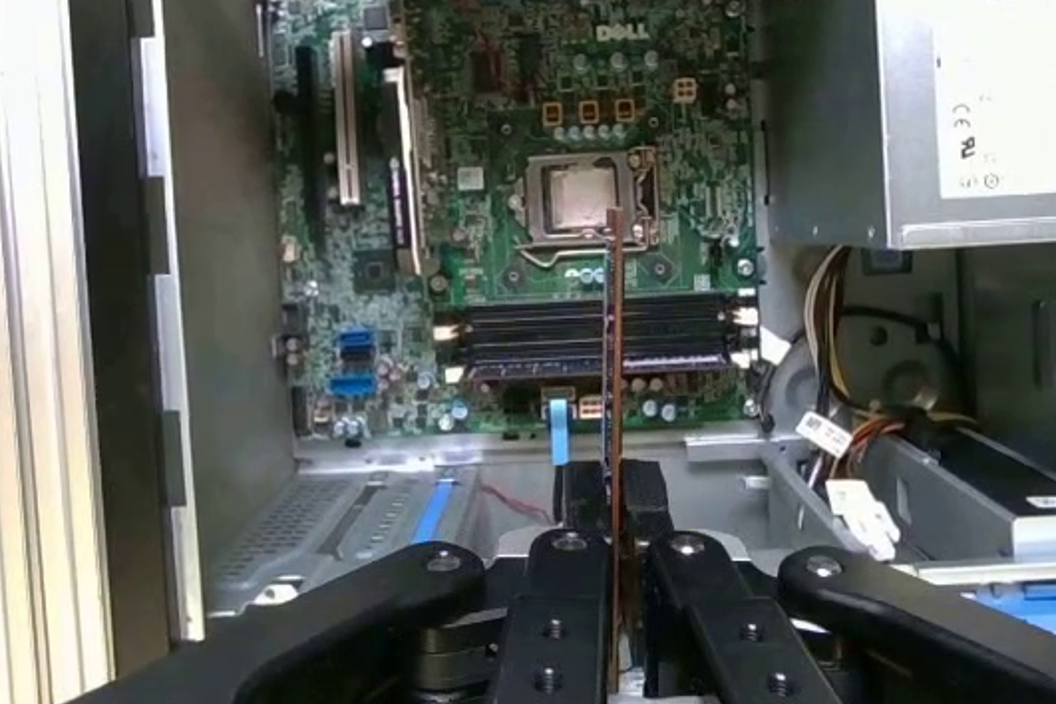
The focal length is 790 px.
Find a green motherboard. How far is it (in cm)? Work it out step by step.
Pixel: (571, 104)
Edges: (280, 201), (752, 187)
Span in the image = √((752 − 280)² + (201 − 187)²) = 472 px
True span ≈ 24.2 cm
Depth = focal length × true span ÷ span in the image = 790 × 24.2 ÷ 472 = 40.5 cm
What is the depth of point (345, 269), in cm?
40.6
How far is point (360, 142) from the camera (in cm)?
39.6
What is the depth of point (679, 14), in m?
0.39
